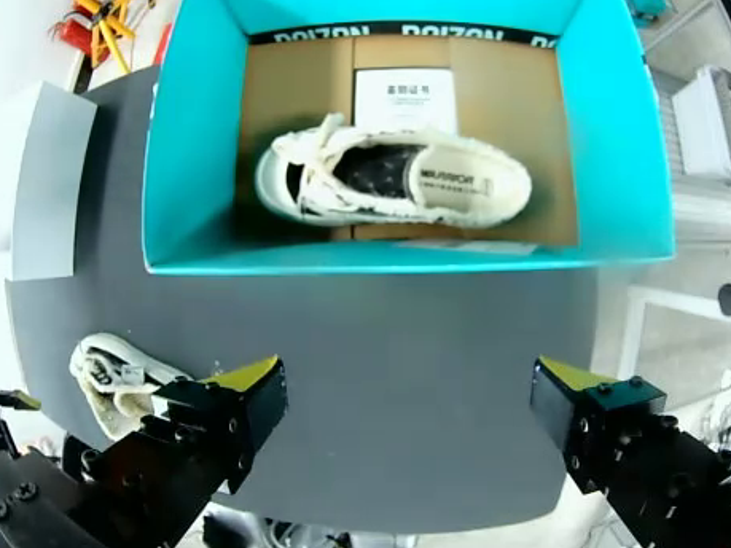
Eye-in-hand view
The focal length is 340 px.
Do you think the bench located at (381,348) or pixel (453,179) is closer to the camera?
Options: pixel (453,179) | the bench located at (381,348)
pixel (453,179)

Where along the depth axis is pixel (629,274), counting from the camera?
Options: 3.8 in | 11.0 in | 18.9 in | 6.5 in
18.9 in

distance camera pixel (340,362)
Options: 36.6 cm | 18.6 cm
36.6 cm

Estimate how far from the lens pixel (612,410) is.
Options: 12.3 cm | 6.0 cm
6.0 cm

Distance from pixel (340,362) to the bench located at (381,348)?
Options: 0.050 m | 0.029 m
0.050 m

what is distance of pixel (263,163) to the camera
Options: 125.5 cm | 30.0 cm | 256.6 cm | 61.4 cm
30.0 cm

